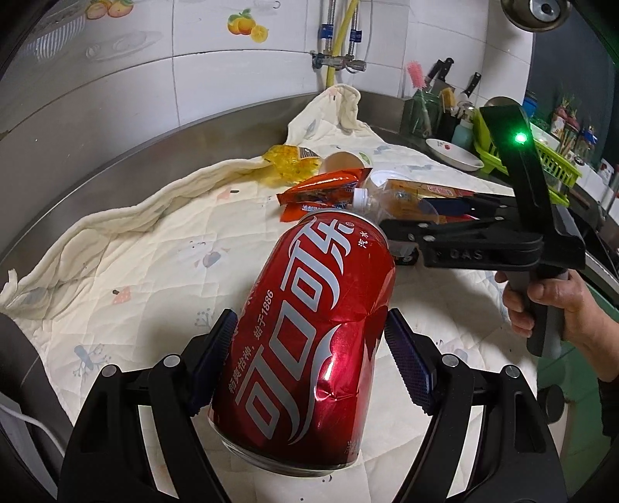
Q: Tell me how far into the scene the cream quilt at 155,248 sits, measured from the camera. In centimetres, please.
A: 24.5
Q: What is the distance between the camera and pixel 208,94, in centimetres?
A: 27.9
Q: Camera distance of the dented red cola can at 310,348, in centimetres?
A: 7.8
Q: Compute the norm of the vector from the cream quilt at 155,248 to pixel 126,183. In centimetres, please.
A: 9.0
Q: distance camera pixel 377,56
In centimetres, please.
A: 56.3
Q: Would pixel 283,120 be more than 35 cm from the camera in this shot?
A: yes
